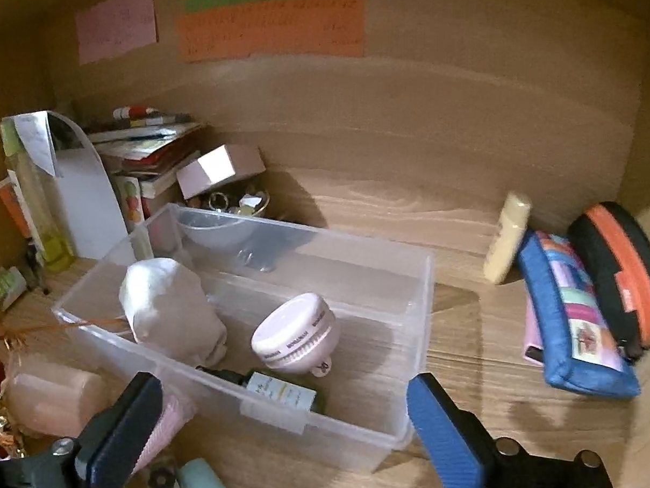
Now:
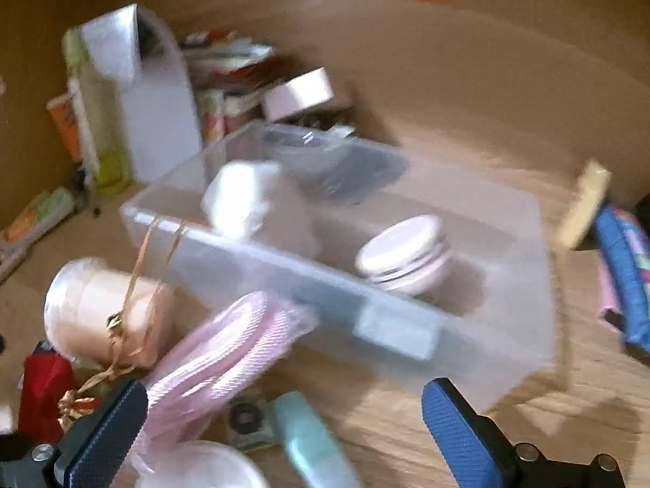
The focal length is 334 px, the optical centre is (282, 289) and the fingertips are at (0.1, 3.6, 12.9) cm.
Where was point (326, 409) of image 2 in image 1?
[227, 471]
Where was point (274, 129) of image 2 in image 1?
[186, 210]
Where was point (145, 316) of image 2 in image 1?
[75, 404]
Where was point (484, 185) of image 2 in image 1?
[385, 245]
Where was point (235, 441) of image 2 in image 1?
out of view
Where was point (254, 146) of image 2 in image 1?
[170, 226]
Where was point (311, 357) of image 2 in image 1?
[213, 427]
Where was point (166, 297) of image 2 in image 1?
[92, 387]
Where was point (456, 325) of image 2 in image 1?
[319, 422]
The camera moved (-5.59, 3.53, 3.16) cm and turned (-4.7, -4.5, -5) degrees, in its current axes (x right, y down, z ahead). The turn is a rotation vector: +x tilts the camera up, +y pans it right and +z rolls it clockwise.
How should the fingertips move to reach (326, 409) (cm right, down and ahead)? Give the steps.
Match in image 1: (227, 471)
Lens distortion: too large to triangulate
Depth ≈ 17.9 cm
Right of the camera ≈ 2.5 cm
Down from the camera ≈ 6.8 cm
Offset = (right, down, depth) - fingertips = (2.5, 6.8, 17.9) - (0.1, 3.6, 12.9) = (2.4, 3.2, 5.0) cm
If I closed now, would that point be between the fingertips? no
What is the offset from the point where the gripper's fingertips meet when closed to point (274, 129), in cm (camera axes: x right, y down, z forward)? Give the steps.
Match in image 1: (186, 210)
Lens distortion: too large to triangulate
Depth ≈ 28.0 cm
Right of the camera ≈ -0.8 cm
Down from the camera ≈ -14.6 cm
Offset = (right, down, depth) - fingertips = (-0.8, -14.6, 28.0) - (0.1, 3.6, 12.9) = (-0.9, -18.2, 15.1) cm
If I closed now, would that point be between the fingertips? no
